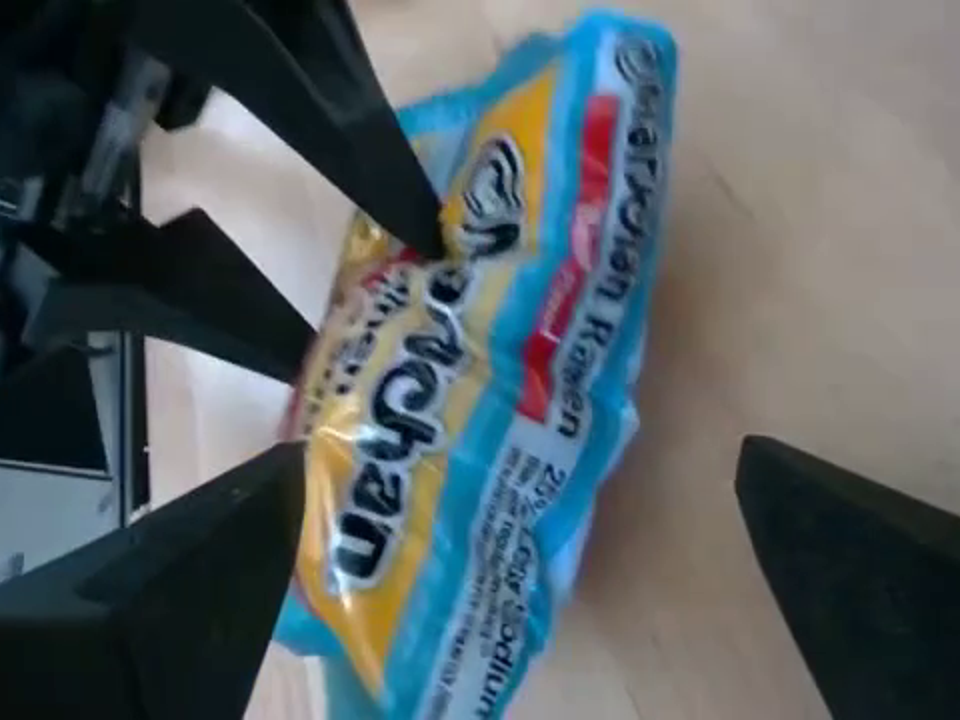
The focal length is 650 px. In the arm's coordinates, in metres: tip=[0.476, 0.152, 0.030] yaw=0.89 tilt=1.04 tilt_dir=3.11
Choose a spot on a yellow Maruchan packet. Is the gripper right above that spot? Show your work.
Yellow Maruchan packet: pixel (461, 413)
Going straight down, the gripper lands at: (550, 478)
Error right in the picture ≈ -0.009 m
Error up in the picture ≈ 0.012 m
Picture right, in the arm's axes = (cos(yaw), sin(yaw)) = (cos(0.89), sin(0.89)) = (0.629, 0.777)
Picture up, in the arm's axes = (-sin(yaw), cos(yaw)) = (-0.777, 0.629)
Move = error right * picture right + error up * picture up = -0.009 * (0.629, 0.777) + 0.012 * (-0.777, 0.629) = (-0.015, 0.001) m
Target = tip + move = (0.476, 0.152) + (-0.015, 0.001) = (0.461, 0.153) m
Length of the move = sqrt((-0.015)^2 + 0.001^2) = 0.015 m
Lined up (within 0.02 m)? 0.015 < 0.02, so yes
